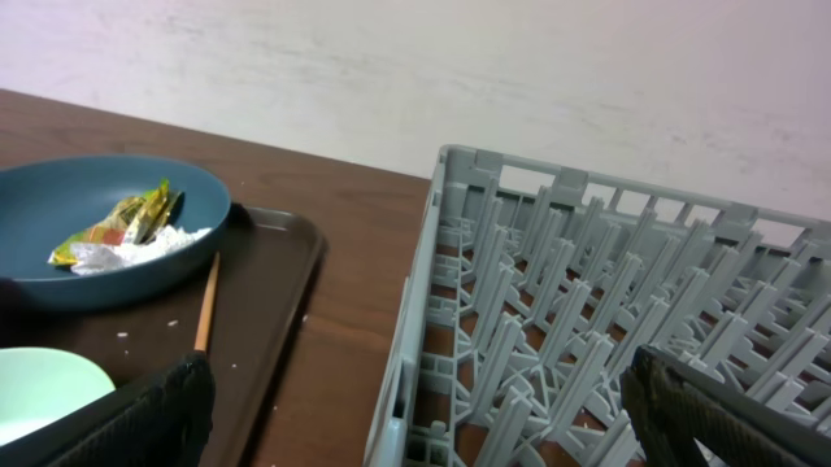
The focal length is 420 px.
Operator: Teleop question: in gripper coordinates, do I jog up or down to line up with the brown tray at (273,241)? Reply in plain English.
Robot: In the gripper's frame, pointing straight at the brown tray at (273,241) requires the gripper to move down.
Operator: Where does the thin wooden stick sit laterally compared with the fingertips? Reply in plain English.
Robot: About 15.7 cm left.
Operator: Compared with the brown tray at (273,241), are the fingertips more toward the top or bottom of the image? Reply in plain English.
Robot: The fingertips are closer to the bottom edge than the brown tray at (273,241).
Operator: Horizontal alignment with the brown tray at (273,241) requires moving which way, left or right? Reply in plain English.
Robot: For the brown tray, it's left.
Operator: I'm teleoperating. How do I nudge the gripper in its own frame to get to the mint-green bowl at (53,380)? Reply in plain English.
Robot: It's 18.8 cm left, 9.1 cm down and 9.3 cm forward in the gripper's frame.
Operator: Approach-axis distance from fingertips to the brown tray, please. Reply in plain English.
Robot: Around 30.7 cm to go.
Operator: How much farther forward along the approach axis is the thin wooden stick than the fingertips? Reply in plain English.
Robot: 19.0 cm.
